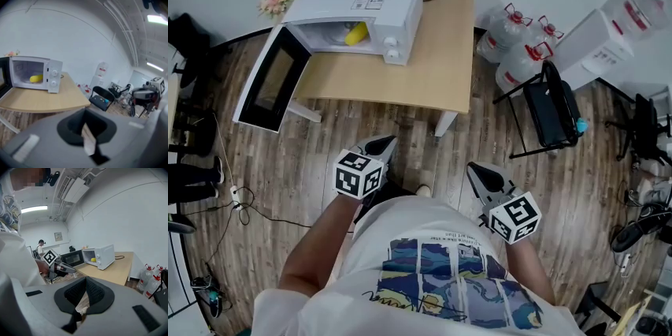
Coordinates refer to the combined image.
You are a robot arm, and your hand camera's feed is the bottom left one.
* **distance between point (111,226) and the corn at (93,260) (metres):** 0.939
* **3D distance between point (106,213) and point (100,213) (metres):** 0.195
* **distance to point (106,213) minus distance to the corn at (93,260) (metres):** 0.318
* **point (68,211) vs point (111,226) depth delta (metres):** 1.213
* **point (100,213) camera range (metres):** 1.111
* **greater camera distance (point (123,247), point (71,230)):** point (71,230)
